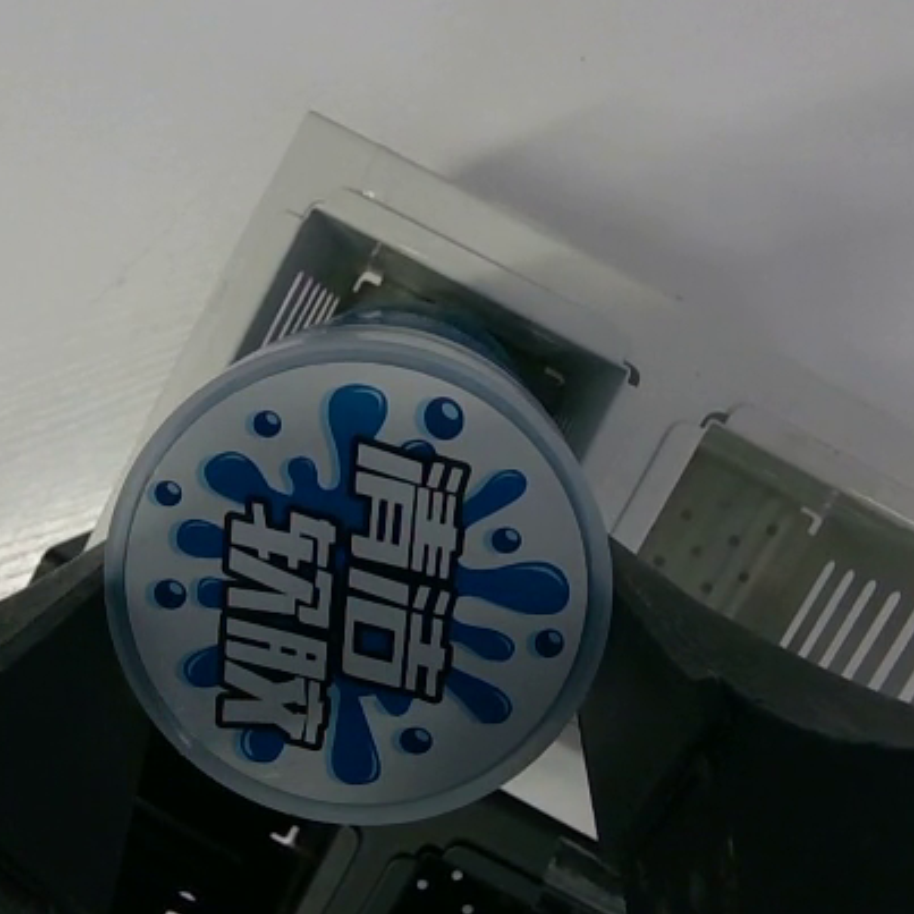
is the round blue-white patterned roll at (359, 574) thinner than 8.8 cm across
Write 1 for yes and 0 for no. 1
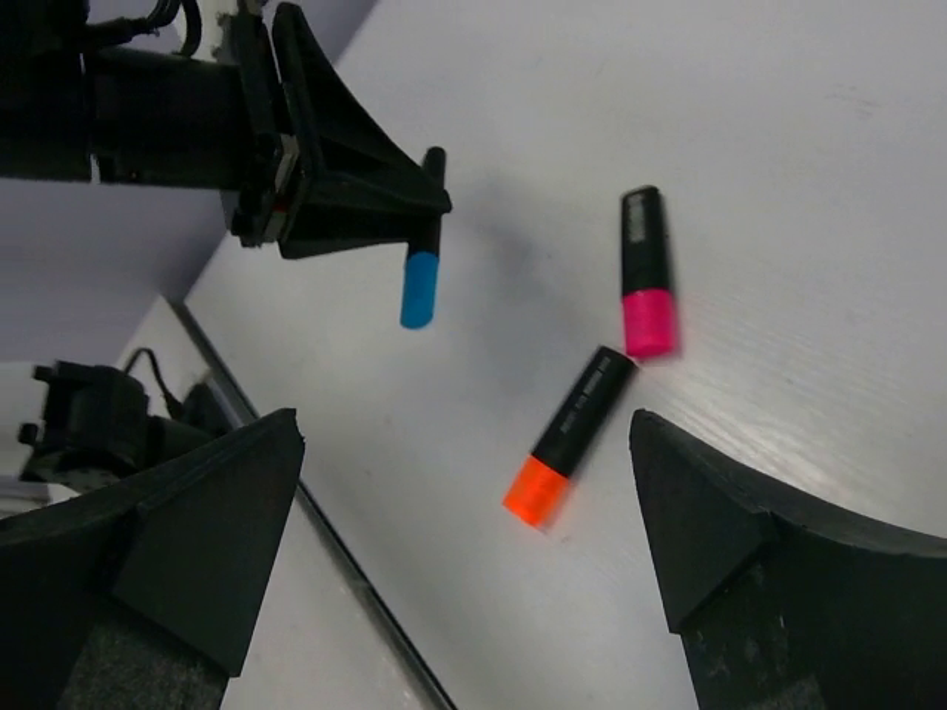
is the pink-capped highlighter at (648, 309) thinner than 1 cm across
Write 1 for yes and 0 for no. 0
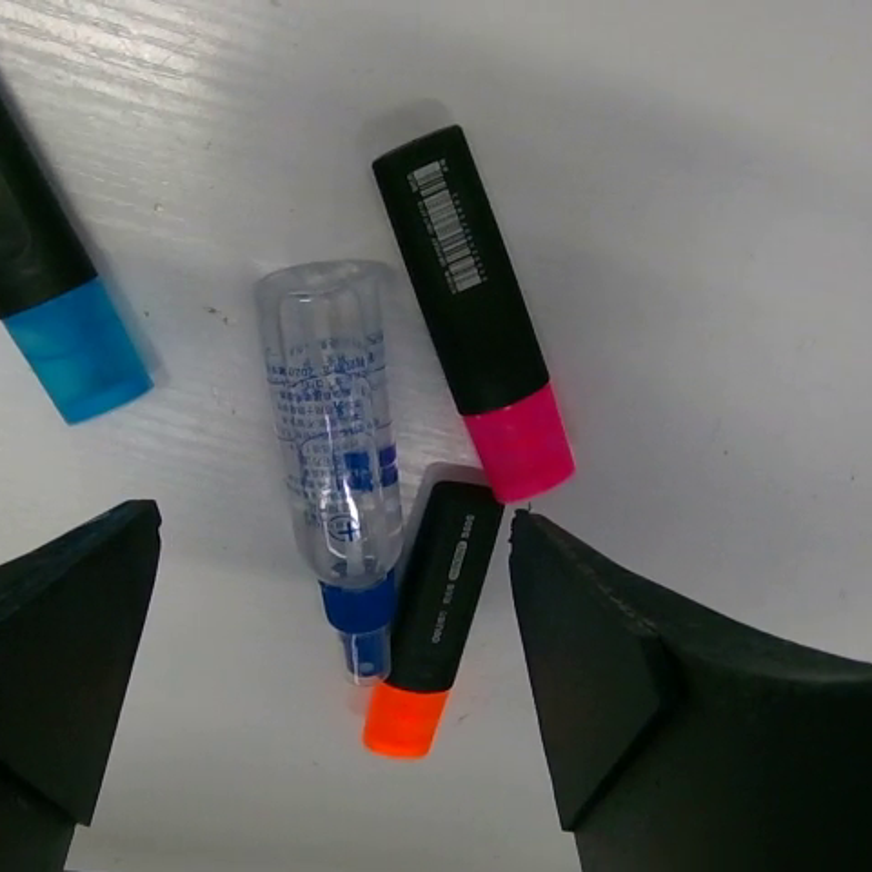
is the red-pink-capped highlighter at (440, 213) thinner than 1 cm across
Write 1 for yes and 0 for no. 0
